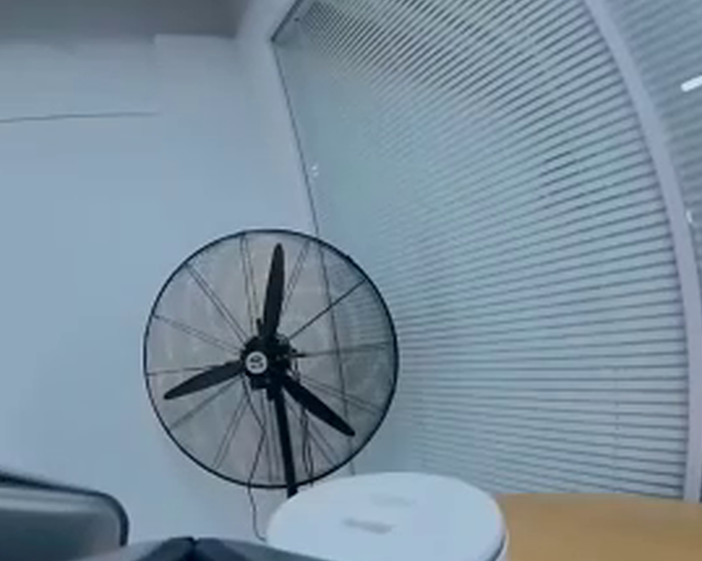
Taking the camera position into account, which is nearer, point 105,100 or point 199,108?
point 105,100

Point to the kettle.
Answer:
(392, 528)

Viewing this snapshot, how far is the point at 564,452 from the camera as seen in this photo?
840 millimetres

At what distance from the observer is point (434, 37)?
1054 mm

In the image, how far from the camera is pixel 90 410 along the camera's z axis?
1093mm

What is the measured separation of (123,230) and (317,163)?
776 mm

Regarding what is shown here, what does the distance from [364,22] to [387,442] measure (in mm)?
1361

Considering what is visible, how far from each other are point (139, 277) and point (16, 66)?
1.087 meters

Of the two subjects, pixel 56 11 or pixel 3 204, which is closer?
pixel 3 204

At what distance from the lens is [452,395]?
3.627 ft

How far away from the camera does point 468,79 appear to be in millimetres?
1000

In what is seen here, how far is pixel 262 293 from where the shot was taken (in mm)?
1131

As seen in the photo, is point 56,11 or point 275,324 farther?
point 56,11

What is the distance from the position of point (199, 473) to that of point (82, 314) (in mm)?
748

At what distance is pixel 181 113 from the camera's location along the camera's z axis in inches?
62.07

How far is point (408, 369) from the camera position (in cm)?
123.0

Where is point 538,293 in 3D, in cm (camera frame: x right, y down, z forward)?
(41.7, 2.2, 90.7)

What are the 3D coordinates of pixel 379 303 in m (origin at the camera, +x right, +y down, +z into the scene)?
(0.079, 0.063, 1.120)
